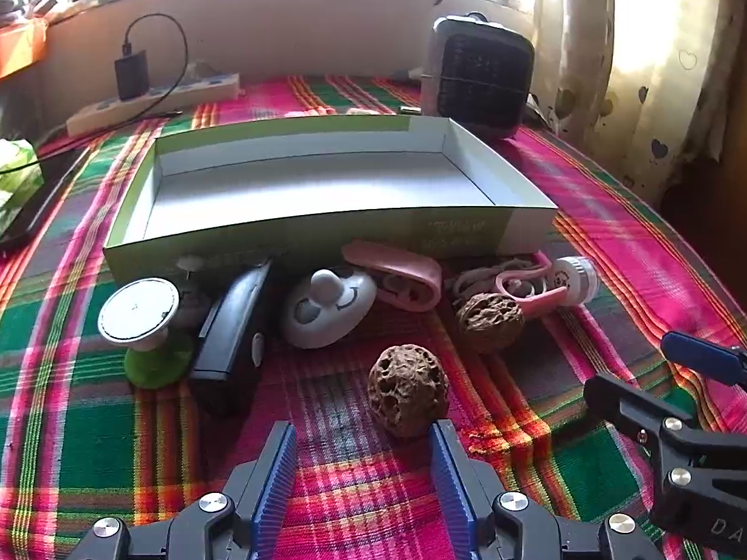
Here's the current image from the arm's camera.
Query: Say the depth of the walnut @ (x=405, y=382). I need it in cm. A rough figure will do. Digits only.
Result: 12
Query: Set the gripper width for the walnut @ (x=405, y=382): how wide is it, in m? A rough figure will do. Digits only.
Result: 0.03
